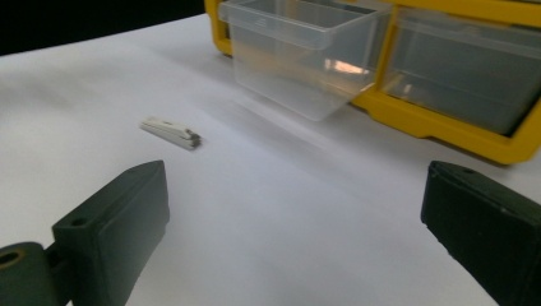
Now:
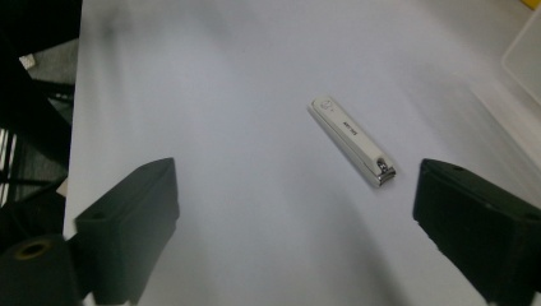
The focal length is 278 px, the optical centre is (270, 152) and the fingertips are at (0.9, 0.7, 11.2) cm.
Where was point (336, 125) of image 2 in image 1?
[158, 124]
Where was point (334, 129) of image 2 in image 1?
[158, 127]
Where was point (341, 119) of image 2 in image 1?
[161, 121]
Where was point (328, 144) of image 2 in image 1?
[157, 138]
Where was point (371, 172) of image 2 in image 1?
[185, 139]
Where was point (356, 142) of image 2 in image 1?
[172, 127]
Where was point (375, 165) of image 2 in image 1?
[186, 133]
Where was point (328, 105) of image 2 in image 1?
[152, 118]
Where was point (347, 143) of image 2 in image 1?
[166, 131]
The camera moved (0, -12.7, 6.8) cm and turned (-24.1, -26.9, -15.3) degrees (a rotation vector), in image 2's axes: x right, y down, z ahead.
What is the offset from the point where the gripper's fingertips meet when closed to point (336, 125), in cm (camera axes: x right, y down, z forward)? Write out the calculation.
In image 1: (158, 124)
Lens distortion: small
Without the rotation = (158, 124) rotated by (24.1, 26.9, 15.3) degrees = (317, -16)
Parallax in y = -16 - 125 = -141 px
Pixels from centre = -16 - 152 = -168 px
Depth = (focal length * move down - pixels from centre * move ahead) / parallax = (278 * (-12.7) - (-168) * 6.8) / (-141) = (-3530.6 - (-1142.4)) / (-141) = -2388.2 / (-141) = 16.9 cm
Right of the camera = (x - centre x) * depth / focal length = (336 - 270) * 16.9 / 278 = 4.0 cm
Down from the camera = (y - centre y) * depth / focal length = (125 - 152) * 16.9 / 278 = -1.6 cm
Offset = (right, down, depth) - fingertips = (4.0, -1.6, 16.9) - (0.9, 0.7, 11.2) = (3.1, -2.3, 5.7) cm
Would the fingertips close on that exact spot? no
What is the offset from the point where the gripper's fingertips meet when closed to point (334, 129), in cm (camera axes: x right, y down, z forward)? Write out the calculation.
In image 1: (158, 127)
Lens distortion: small
Without the rotation = (158, 127) rotated by (24.1, 26.9, 15.3) degrees = (317, -12)
Parallax in y = -12 - 129 = -141 px
Pixels from centre = -12 - 152 = -164 px
Depth = (focal length * move down - pixels from centre * move ahead) / parallax = (278 * (-12.7) - (-164) * 6.8) / (-141) = (-3530.6 - (-1115.2)) / (-141) = -2415.4 / (-141) = 17.1 cm
Right of the camera = (x - centre x) * depth / focal length = (334 - 270) * 17.1 / 278 = 3.9 cm
Down from the camera = (y - centre y) * depth / focal length = (129 - 152) * 17.1 / 278 = -1.4 cm
Offset = (right, down, depth) - fingertips = (3.9, -1.4, 17.1) - (0.9, 0.7, 11.2) = (3.0, -2.1, 5.9) cm
Would the fingertips close on that exact spot? no
